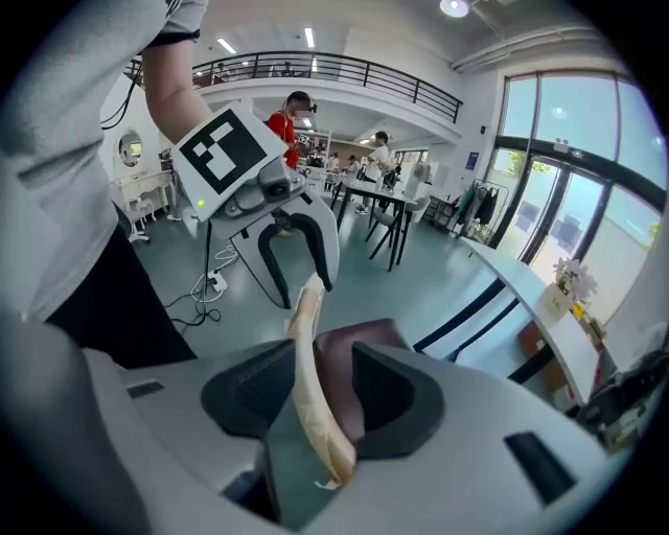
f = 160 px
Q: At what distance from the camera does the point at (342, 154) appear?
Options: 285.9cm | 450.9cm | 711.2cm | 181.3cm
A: 450.9cm
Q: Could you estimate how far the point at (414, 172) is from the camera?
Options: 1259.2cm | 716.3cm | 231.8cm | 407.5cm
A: 407.5cm
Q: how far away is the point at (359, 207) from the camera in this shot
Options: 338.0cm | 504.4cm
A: 338.0cm
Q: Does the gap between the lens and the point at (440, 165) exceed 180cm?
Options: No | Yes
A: Yes
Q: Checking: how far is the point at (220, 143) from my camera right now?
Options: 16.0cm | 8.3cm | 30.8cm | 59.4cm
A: 8.3cm
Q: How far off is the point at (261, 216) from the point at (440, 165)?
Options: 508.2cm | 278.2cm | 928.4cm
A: 508.2cm
